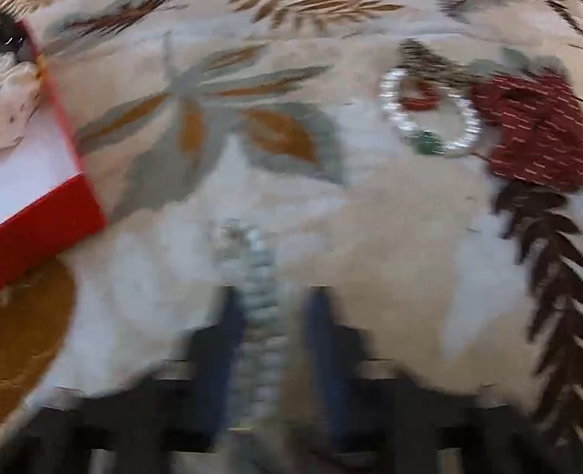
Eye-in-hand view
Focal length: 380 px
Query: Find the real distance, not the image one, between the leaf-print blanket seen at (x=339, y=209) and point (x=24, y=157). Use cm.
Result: About 16.5 cm
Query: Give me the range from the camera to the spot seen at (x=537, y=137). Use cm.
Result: About 15.9 cm
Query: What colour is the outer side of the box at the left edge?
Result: Red
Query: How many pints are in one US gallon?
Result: 8 pints
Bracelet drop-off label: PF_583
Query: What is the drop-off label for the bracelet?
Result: PF_583
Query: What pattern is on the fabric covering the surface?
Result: It has a printed pattern of leaves.
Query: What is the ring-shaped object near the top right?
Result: It is a loop of small white beads, like a bracelet, with a green bead on it.
